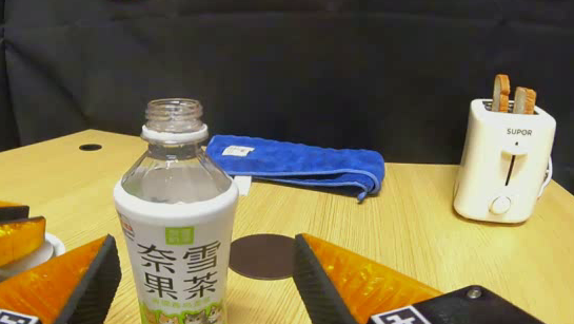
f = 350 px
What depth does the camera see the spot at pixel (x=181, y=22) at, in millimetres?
567 mm

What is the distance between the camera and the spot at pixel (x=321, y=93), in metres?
0.57 m

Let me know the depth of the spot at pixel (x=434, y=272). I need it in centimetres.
31 cm

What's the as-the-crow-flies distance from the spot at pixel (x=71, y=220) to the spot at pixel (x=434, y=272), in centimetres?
41 cm

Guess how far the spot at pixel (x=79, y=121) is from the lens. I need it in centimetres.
74 cm

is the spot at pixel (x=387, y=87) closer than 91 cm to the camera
yes

